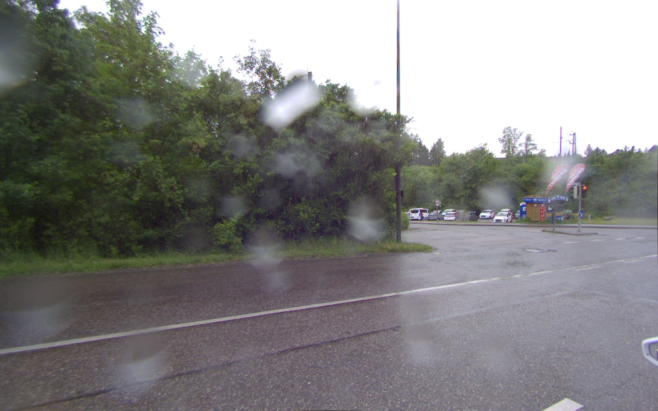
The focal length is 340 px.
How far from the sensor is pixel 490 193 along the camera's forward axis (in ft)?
199

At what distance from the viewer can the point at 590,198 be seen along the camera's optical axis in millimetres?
53118

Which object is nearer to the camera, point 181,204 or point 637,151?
point 181,204

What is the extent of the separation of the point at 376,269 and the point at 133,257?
784 centimetres

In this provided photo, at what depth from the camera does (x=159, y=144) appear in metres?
10.2

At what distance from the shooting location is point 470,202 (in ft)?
209

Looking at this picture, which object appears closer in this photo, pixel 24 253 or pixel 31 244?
pixel 24 253

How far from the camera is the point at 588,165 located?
55.0 meters

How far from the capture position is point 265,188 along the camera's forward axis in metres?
11.8

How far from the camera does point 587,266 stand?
880cm

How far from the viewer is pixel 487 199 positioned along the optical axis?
201ft

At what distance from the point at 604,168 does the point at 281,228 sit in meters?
62.3

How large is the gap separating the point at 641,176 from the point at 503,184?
19.5m

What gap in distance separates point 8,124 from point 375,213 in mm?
10613

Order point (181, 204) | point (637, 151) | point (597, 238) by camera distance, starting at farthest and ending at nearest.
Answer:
point (637, 151) → point (597, 238) → point (181, 204)

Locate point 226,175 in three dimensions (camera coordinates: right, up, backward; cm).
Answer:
(-320, 95, -1026)

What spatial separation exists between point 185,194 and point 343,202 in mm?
6344

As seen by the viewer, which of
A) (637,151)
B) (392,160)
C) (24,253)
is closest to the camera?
(24,253)

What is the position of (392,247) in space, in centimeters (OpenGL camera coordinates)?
(209, -131, -1162)

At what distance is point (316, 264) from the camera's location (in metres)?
11.9

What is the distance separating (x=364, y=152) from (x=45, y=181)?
968 centimetres

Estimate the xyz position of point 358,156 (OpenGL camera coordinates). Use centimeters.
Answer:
(99, 176, -1210)
